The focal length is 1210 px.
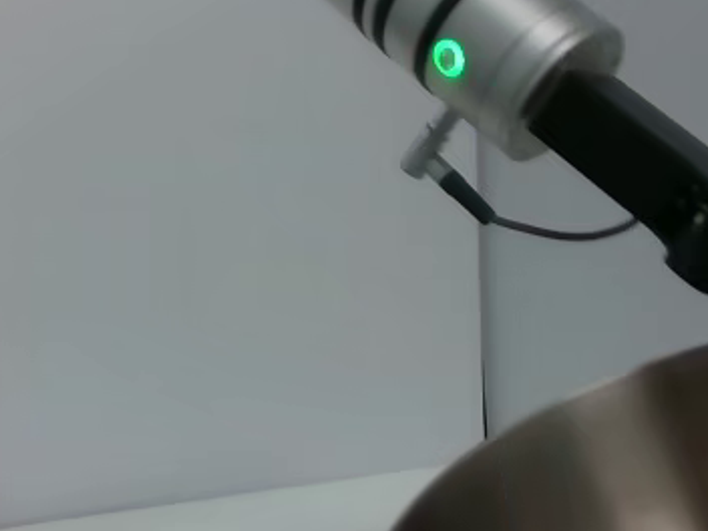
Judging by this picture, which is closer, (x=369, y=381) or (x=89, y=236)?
(x=89, y=236)

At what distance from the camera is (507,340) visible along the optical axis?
988 millimetres

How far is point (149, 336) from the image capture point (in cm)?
86.7

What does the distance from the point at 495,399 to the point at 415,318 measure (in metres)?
0.10

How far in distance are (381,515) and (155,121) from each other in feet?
1.05

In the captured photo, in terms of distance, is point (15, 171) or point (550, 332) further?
point (550, 332)

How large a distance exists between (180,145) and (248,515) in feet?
0.88

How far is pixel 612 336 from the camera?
881mm

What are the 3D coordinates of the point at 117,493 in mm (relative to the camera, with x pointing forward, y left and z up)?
(860, 169, -164)

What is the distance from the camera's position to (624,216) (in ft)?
2.83

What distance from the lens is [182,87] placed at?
87.0 centimetres

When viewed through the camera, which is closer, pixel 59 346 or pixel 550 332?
pixel 59 346

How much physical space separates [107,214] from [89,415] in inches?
5.63

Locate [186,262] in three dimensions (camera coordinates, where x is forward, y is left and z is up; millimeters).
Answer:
(879, 122, 2)

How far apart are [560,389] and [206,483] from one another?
276 millimetres

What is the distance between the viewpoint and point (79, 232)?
0.84 metres

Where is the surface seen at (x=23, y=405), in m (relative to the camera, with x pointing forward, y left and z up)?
(0.821, 0.227, -0.096)

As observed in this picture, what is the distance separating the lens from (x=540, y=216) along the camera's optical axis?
0.94m

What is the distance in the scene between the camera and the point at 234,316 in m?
0.90

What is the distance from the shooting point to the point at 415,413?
3.225 ft

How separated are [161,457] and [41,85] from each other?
0.28 meters
